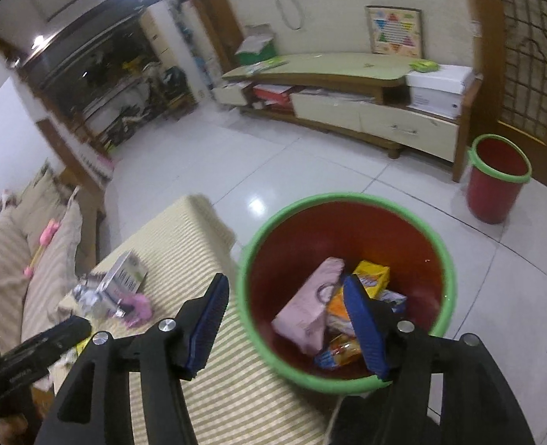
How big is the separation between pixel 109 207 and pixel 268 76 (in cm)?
177.6

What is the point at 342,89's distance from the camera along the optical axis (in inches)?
37.58

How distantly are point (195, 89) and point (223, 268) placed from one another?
10.144 ft

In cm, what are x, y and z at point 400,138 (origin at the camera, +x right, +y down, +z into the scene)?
(54.7, -36.4, 88.9)

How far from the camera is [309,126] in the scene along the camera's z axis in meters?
1.391

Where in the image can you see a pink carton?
[312,304]

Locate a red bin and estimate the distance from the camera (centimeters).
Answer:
(347,230), 34.5 centimeters

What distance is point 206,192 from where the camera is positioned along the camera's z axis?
52.84 inches

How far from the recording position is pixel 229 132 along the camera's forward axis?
1.795m

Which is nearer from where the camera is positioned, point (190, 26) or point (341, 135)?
point (341, 135)

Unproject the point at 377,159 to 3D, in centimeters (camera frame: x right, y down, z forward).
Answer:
(48.5, -29.4, 102.1)

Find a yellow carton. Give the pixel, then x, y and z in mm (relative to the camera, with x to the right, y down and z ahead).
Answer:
(372, 275), at (160, 86, 359)

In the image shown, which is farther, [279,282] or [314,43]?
[314,43]

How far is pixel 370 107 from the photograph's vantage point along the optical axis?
0.898 metres

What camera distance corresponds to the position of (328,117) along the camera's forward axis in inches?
45.51

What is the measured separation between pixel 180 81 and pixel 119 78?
1924 millimetres

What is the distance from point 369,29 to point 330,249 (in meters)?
1.230

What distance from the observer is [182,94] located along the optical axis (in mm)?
2613

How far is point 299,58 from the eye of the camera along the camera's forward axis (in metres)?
1.283

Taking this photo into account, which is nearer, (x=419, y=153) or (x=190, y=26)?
(x=419, y=153)
